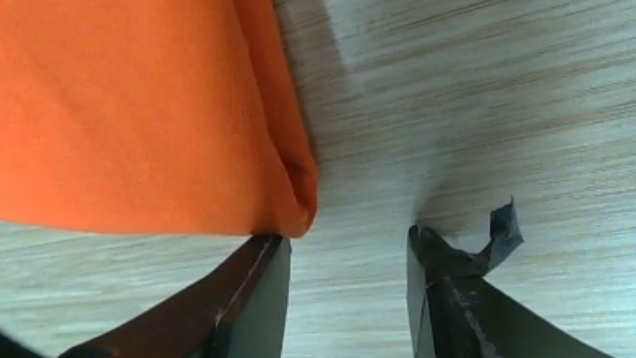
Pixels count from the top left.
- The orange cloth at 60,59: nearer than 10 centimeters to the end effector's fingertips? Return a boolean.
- true
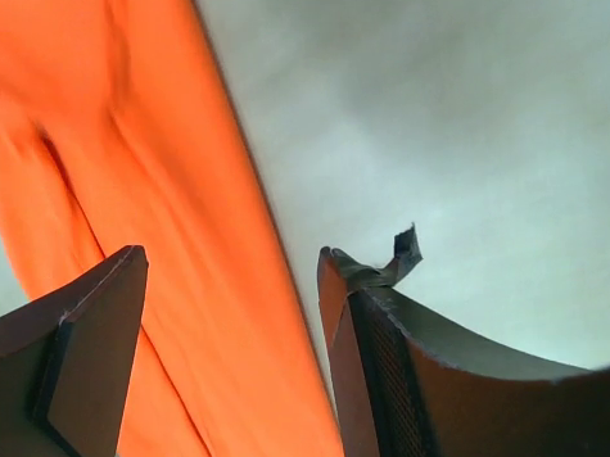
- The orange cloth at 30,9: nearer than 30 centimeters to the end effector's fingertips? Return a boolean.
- true
